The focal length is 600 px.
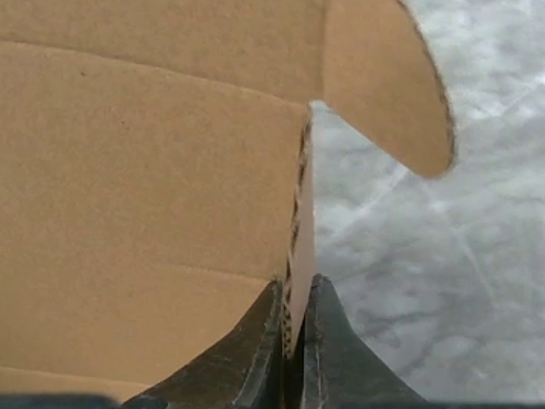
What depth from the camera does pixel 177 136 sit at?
0.13 m

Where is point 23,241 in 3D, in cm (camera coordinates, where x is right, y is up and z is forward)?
(-6.5, -1.0, 16.1)

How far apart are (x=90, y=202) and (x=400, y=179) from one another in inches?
5.29

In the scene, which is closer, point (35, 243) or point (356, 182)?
point (35, 243)

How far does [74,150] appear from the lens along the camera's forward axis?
14.2cm

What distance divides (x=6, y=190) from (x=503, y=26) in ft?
0.70

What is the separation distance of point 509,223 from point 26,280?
0.564 feet

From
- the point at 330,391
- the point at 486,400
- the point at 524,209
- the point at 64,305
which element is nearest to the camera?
the point at 330,391

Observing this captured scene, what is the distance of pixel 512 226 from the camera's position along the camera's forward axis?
22.9cm

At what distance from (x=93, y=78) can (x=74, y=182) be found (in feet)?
0.09

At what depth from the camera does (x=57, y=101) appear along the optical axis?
0.14 m

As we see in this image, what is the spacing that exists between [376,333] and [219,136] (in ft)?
0.40

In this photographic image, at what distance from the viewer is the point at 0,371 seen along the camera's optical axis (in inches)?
7.64

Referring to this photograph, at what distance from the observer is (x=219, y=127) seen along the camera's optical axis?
0.427 feet

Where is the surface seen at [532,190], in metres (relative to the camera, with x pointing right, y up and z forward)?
(0.104, 0.006, 0.233)

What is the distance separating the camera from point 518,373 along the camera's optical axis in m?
0.21

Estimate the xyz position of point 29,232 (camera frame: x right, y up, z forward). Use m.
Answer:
(-0.062, -0.007, 0.159)

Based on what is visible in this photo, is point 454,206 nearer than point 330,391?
No

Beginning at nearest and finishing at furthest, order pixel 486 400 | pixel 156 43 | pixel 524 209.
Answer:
1. pixel 156 43
2. pixel 486 400
3. pixel 524 209

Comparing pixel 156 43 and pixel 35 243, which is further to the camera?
pixel 35 243

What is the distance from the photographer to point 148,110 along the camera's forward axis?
13.2cm

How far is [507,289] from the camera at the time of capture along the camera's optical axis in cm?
22.1

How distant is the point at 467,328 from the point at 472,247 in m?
0.03
